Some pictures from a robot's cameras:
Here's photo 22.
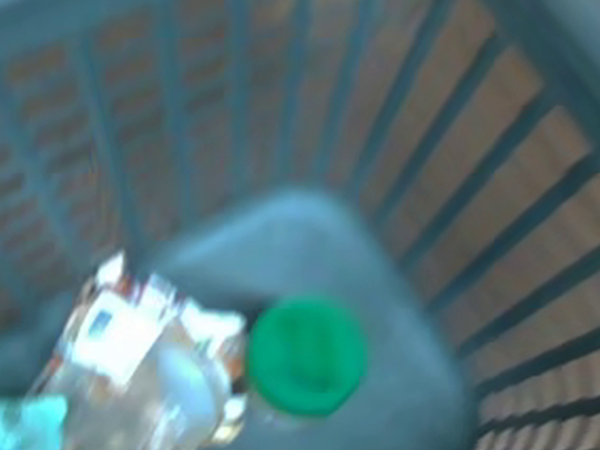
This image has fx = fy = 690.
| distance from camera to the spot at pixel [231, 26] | 323 mm |
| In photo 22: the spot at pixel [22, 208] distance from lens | 347 mm |
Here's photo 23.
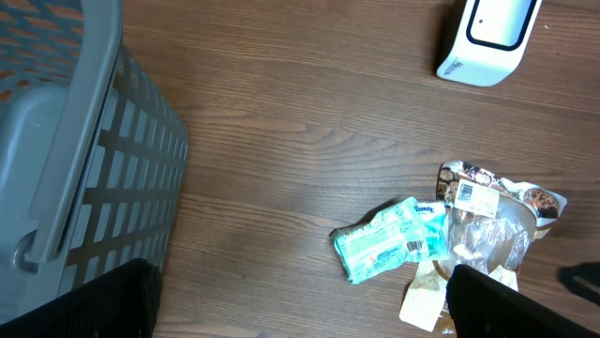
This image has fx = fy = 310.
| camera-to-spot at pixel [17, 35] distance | 287 mm |
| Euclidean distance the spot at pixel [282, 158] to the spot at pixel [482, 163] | 284 mm |
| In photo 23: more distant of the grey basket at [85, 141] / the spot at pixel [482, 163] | the spot at pixel [482, 163] |
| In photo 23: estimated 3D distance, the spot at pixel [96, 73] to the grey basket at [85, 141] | 34 mm |
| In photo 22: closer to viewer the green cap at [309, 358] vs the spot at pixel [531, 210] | the spot at pixel [531, 210] |
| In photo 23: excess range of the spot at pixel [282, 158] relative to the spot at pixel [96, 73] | 274 mm |
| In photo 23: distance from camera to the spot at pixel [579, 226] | 428 mm |
